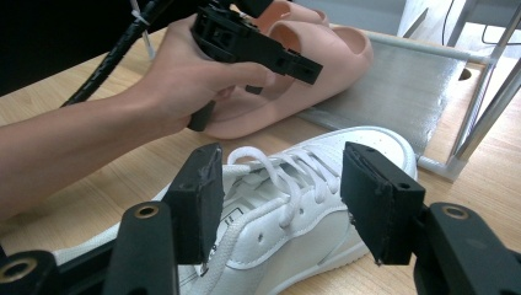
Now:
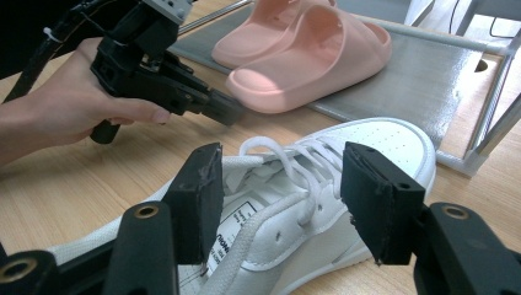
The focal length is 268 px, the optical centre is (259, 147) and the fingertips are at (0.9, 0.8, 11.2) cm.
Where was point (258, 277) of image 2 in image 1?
[243, 275]
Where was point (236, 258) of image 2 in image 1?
[222, 257]
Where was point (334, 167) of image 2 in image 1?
[317, 174]
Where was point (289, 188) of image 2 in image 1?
[275, 194]
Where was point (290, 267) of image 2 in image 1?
[274, 267]
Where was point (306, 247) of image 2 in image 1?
[288, 248]
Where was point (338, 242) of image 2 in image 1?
[321, 244]
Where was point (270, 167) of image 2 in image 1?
[259, 175]
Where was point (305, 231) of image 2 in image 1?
[286, 233]
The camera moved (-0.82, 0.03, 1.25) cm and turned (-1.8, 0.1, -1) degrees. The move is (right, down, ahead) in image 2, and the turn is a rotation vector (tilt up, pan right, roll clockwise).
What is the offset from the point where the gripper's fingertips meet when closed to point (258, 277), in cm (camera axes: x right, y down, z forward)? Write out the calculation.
Same point in image 1: (243, 275)
Lens distortion: small
Corrected for the turn = (243, 275) rotated by (1.8, -0.1, 1) degrees = (241, 265)
Shift in x = 241 - 258 = -17 px
Pixels from centre = 241 - 259 = -18 px
Depth = (focal length · move right - pixels from centre · move ahead) / shift = (268 · (-0.82) - (-18) · 1.25) / (-17) = (-219.76 - (-22.5)) / (-17) = -197.26 / (-17) = 11.6 cm
Right of the camera = (x - centre x) · depth / focal length = (258 - 259) · 11.6 / 268 = 0.0 cm
Down from the camera = (y - centre y) · depth / focal length = (277 - 147) · 11.6 / 268 = 5.6 cm
From the fingertips = (right, down, depth) - fingertips = (0.0, 5.6, 11.6) - (0.9, 0.8, 11.2) = (-0.9, 4.8, 0.4) cm
If I closed now, would that point be between the fingertips? no
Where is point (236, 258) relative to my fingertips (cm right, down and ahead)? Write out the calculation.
Same point in image 1: (222, 257)
Lens distortion: small
Corrected for the turn = (222, 257) rotated by (1.8, -0.1, 1) degrees = (220, 247)
Shift in x = 220 - 236 = -16 px
Pixels from centre = 220 - 259 = -39 px
Depth = (focal length · move right - pixels from centre · move ahead) / shift = (268 · (-0.82) - (-39) · 1.25) / (-16) = (-219.76 - (-48.75)) / (-16) = -171.01 / (-16) = 10.7 cm
Right of the camera = (x - centre x) · depth / focal length = (236 - 259) · 10.7 / 268 = -0.9 cm
Down from the camera = (y - centre y) · depth / focal length = (258 - 147) · 10.7 / 268 = 4.4 cm
From the fingertips = (right, down, depth) - fingertips = (-0.9, 4.4, 10.7) - (0.9, 0.8, 11.2) = (-1.8, 3.6, -0.5) cm
If I closed now, would that point be between the fingertips? no
